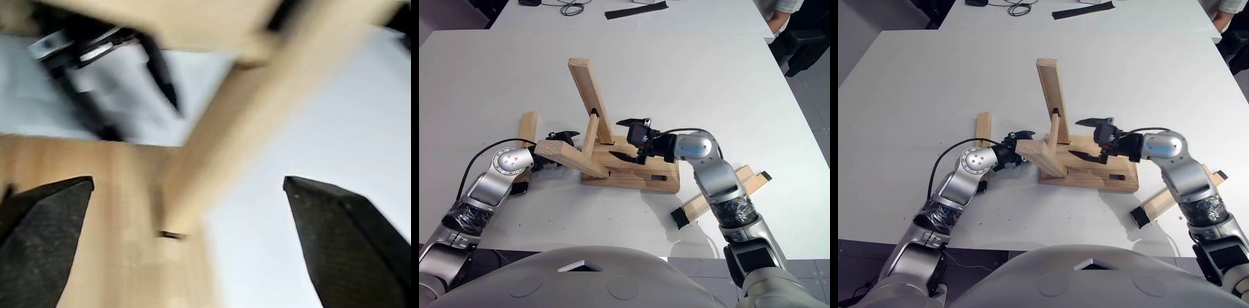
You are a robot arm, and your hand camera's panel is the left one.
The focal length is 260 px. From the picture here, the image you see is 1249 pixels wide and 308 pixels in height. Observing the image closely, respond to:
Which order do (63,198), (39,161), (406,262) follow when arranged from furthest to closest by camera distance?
(39,161), (63,198), (406,262)

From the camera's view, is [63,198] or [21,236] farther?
[63,198]

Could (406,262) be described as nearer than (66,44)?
Yes

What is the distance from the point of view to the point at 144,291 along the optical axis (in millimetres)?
139

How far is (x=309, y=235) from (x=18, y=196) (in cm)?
8.4

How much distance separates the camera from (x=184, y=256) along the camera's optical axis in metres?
0.157

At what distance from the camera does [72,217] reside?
3.29 inches

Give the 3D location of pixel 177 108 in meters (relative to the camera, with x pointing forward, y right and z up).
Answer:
(0.214, -0.023, 0.037)

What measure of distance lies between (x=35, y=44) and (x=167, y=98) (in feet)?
0.306

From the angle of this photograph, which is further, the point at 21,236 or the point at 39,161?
the point at 39,161

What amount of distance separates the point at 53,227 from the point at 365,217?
0.265 ft

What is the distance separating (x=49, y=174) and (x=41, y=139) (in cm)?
3.1

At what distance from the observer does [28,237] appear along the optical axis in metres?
0.060

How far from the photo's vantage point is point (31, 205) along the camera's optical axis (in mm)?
63

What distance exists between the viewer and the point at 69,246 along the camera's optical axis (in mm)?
81

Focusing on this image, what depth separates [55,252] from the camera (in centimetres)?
7.2

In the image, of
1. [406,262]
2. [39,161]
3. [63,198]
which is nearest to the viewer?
[406,262]

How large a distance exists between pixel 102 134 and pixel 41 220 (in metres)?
0.138

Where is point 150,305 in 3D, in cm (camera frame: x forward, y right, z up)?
(13.6, -2.9, -8.0)

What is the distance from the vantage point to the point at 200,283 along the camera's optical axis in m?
0.150

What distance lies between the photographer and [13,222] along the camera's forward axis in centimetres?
5.7

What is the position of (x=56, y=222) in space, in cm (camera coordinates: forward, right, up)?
(7.3, -4.2, -2.0)

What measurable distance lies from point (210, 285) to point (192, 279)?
11mm
